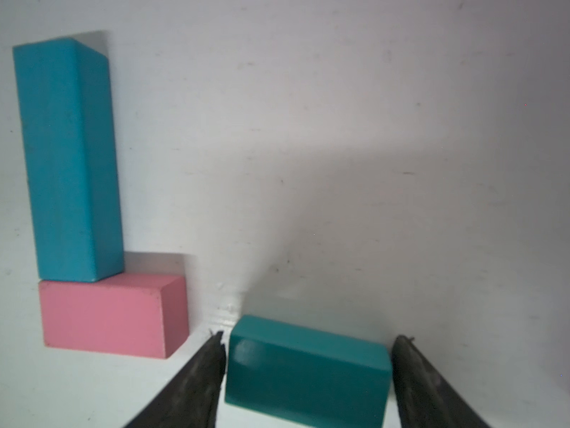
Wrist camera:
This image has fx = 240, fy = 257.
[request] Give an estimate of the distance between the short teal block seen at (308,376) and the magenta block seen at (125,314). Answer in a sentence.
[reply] The short teal block seen at (308,376) and the magenta block seen at (125,314) are 3.0 inches apart.
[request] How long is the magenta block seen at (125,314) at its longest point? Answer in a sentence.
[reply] In the real world, the longest dimension of the magenta block seen at (125,314) is about 2.4 inches.
